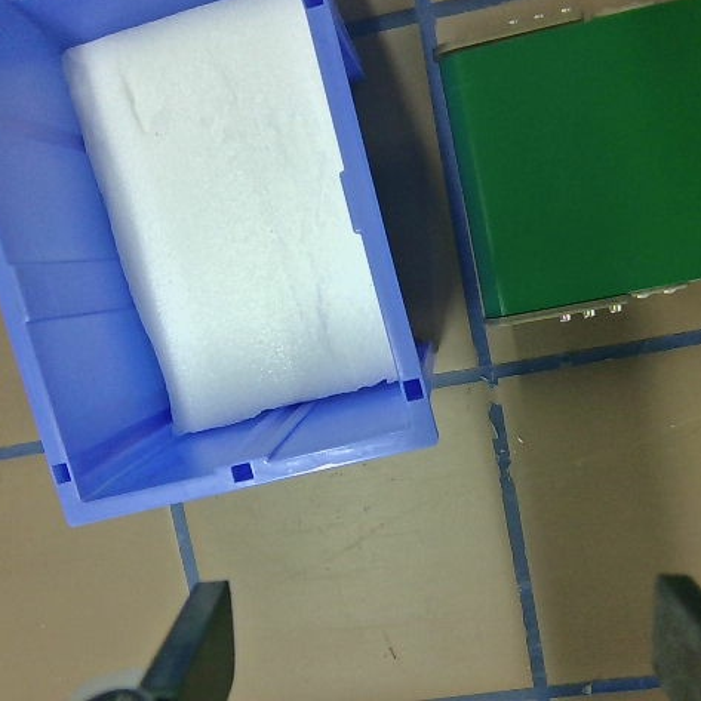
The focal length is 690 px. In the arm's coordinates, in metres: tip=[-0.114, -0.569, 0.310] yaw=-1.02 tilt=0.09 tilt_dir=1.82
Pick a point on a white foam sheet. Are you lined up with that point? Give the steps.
White foam sheet: at (203, 111)
Spot straight below the gripper: (446, 391)
Gap right in the image ≈ -0.149 m
Gap up in the image ≈ 0.184 m
Image right, in the arm's axes = (cos(yaw), sin(yaw)) = (cos(-1.02), sin(-1.02)) = (0.523, -0.852)
Image up, in the arm's axes = (-sin(yaw), cos(yaw)) = (0.852, 0.523)
Move = gap right × image right + gap up × image up = -0.149 × (0.523, -0.852) + 0.184 × (0.852, 0.523) = (0.079, 0.223) m
New position = tip + move = (-0.114, -0.569) + (0.079, 0.223) = (-0.035, -0.346) m
Length of the move = √(0.079² + 0.223²) = 0.237 m
Lined up (within 0.02 m)? 0.237 ≥ 0.02, so no
